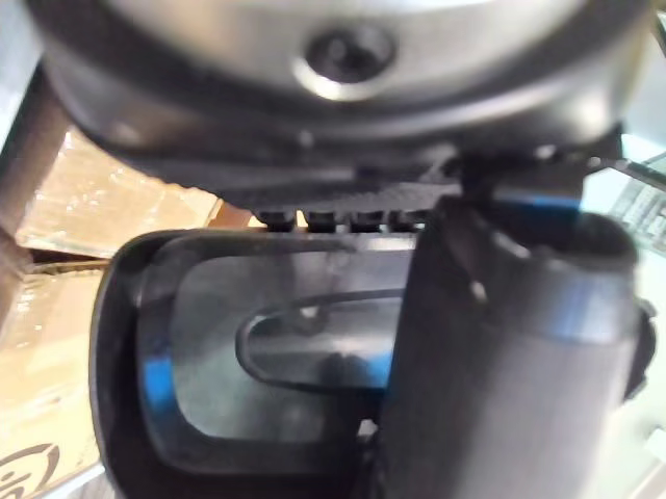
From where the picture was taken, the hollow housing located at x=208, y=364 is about ten centimetres away.
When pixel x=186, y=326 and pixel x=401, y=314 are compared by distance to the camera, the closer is pixel x=401, y=314.
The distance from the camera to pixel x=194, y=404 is ten centimetres.
